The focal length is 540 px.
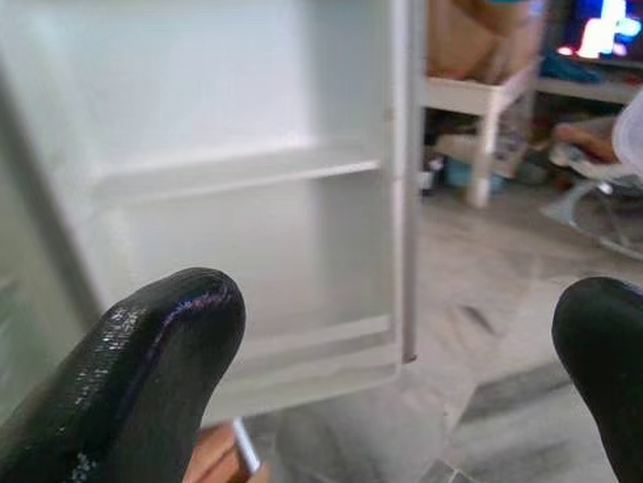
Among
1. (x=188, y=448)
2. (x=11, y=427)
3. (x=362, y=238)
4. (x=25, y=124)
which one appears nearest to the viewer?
(x=11, y=427)

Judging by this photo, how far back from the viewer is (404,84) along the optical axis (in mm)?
538

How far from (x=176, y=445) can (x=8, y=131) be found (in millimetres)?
566

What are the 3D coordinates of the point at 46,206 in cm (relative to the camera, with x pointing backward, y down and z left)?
(-59.4, -3.6, 29.1)

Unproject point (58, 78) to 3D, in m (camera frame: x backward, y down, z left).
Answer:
(-0.548, -0.158, 0.254)

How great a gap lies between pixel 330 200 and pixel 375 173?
0.063m

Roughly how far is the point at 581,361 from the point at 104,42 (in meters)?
0.556

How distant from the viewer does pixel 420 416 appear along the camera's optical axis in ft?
3.352

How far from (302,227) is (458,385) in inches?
24.15

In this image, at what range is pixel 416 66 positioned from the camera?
1.778 ft

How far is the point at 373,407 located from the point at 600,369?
1.017m

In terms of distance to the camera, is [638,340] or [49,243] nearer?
[638,340]

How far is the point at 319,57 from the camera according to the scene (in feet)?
1.834

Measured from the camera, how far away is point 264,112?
59.7cm

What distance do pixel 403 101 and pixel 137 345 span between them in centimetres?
50.9

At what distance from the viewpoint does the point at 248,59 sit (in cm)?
56.4

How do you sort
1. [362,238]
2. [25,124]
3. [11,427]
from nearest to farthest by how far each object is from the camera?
1. [11,427]
2. [25,124]
3. [362,238]

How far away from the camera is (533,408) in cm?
101.4

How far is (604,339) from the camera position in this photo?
3.34 inches

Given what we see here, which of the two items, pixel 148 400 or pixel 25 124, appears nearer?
pixel 148 400

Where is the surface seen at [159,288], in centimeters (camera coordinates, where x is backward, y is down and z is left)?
(-8.5, 0.7, 2.5)

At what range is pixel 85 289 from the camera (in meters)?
0.663

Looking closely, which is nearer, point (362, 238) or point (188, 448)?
point (188, 448)
